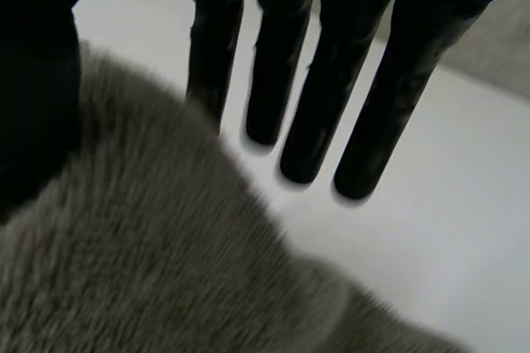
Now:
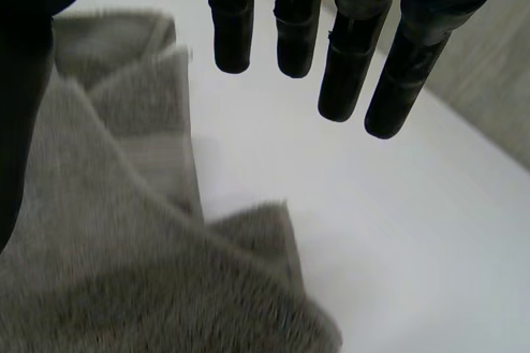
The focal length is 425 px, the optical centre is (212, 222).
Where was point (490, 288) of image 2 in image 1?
[435, 176]
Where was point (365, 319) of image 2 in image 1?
[328, 236]
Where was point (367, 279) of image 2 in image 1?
[321, 202]
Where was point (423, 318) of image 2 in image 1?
[380, 220]
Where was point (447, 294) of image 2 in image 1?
[398, 193]
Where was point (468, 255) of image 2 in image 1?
[408, 155]
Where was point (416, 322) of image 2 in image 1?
[375, 225]
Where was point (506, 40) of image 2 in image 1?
out of view
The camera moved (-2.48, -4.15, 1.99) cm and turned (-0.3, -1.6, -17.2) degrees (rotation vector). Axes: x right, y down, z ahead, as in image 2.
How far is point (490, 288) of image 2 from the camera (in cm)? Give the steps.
In image 1: (435, 176)
Lens distortion: small
Without the rotation = (435, 176) rotated by (0.3, 1.6, 17.2) degrees = (454, 244)
Shift in y = 244 - 288 = -44 px
Pixels from centre = 244 - 222 = 22 px
Depth = (focal length · move down - pixels from centre · move ahead) / shift = (425 · (-4.15) - 22 · 1.99) / (-44) = (-1763.75 - 43.78) / (-44) = -1807.53 / (-44) = 41.1 cm
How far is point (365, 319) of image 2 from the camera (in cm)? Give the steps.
In image 1: (328, 236)
Lens distortion: small
Without the rotation = (328, 236) rotated by (0.3, 1.6, 17.2) degrees = (332, 270)
Shift in y = 270 - 319 = -49 px
Pixels from centre = 270 - 222 = 48 px
Depth = (focal length · move down - pixels from centre · move ahead) / shift = (425 · (-4.15) - 48 · 1.99) / (-49) = (-1763.75 - 95.52) / (-49) = -1859.27 / (-49) = 37.9 cm
